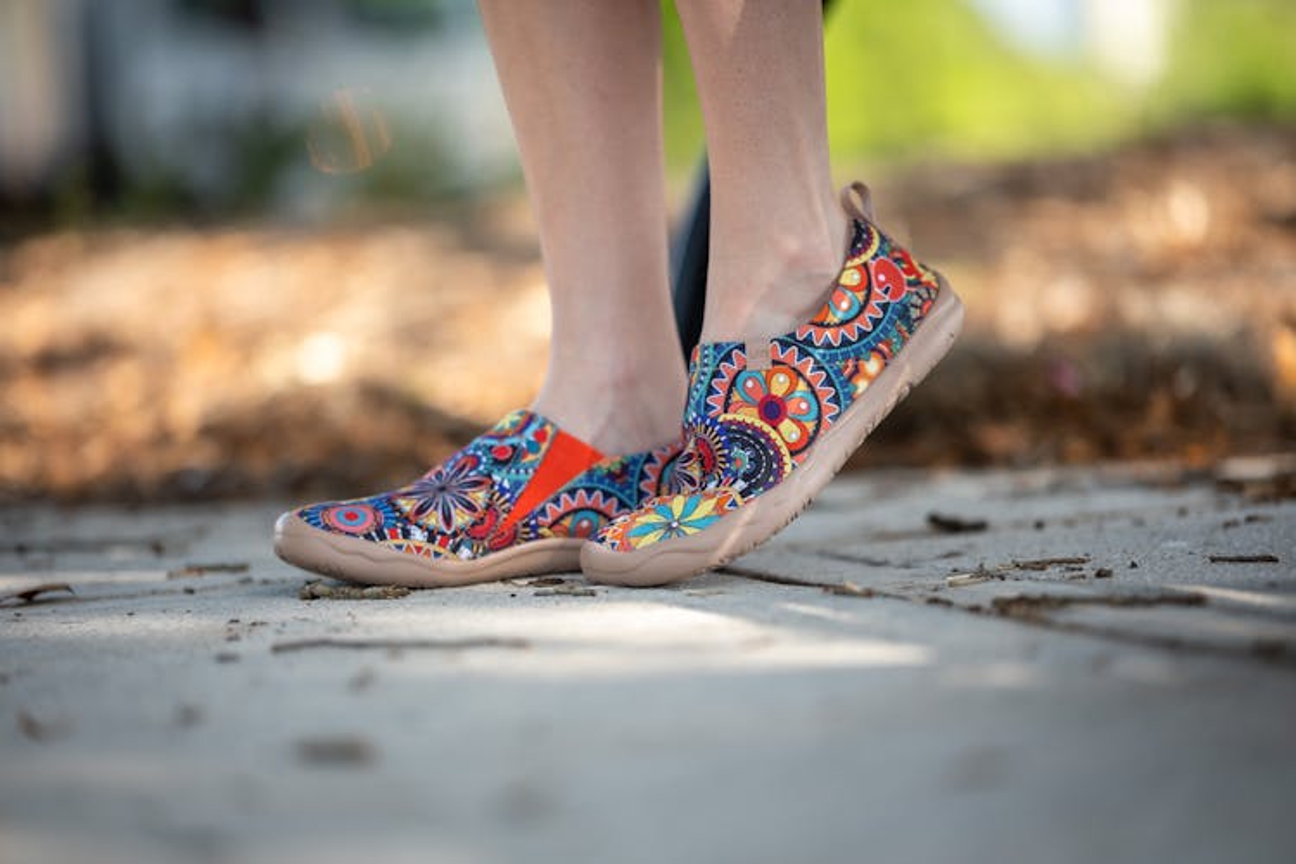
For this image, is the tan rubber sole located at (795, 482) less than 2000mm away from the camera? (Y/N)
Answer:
Y.
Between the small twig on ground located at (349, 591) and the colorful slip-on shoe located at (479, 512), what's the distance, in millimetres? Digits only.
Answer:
91
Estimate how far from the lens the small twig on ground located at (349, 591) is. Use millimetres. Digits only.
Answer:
1128
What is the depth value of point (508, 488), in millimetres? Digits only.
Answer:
1185
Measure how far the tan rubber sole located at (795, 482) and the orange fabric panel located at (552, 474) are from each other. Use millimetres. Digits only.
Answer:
161
